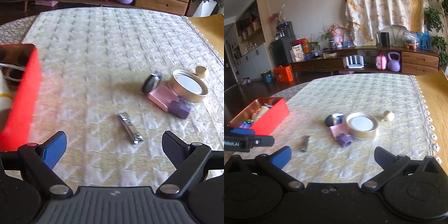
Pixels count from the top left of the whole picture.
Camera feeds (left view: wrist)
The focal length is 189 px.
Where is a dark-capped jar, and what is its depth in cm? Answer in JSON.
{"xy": [152, 82], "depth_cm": 30.5}
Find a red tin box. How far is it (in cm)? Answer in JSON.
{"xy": [16, 130], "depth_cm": 19.1}
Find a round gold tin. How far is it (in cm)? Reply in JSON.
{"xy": [188, 86], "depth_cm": 31.8}
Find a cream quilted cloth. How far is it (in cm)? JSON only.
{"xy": [104, 52], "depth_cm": 40.4}
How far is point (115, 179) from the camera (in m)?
0.209
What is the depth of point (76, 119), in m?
0.266
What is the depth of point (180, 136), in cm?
26.7
